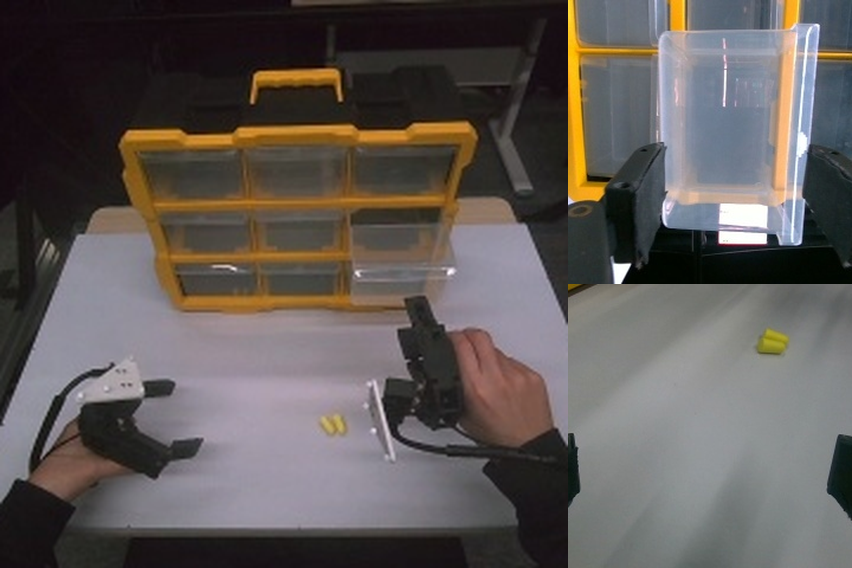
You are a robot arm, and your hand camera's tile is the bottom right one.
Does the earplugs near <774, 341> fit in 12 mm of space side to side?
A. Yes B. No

B.

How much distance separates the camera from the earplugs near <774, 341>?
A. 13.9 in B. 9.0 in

B.

